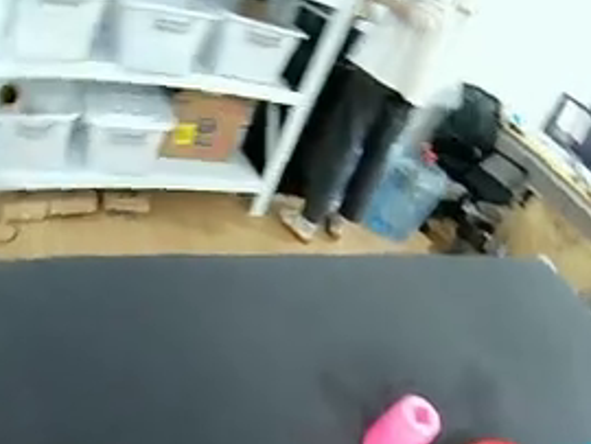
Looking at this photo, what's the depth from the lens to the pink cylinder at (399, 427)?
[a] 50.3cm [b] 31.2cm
[b] 31.2cm
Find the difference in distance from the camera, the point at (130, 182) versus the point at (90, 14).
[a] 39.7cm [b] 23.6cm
[a] 39.7cm
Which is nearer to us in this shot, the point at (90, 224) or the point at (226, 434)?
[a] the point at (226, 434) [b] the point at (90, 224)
[a] the point at (226, 434)
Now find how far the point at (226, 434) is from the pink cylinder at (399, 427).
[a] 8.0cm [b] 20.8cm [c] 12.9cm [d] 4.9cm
[c] 12.9cm
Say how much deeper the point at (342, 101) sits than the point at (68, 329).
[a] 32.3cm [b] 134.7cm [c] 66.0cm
[b] 134.7cm
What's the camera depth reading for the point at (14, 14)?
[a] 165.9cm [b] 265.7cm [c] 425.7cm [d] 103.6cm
[d] 103.6cm
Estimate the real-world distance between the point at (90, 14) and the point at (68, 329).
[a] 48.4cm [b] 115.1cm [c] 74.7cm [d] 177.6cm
[b] 115.1cm
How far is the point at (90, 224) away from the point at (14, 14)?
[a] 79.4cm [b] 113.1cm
[a] 79.4cm
